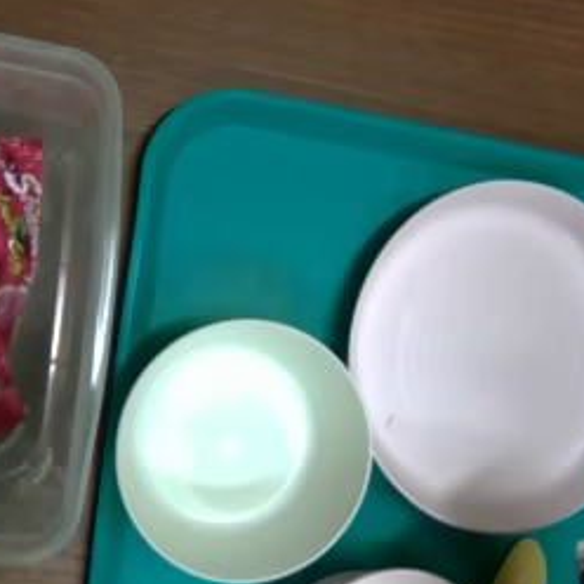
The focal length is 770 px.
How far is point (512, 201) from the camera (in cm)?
40.9
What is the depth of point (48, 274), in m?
0.37
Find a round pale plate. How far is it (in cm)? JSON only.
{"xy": [505, 335], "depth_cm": 42.2}
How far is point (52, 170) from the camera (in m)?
0.36
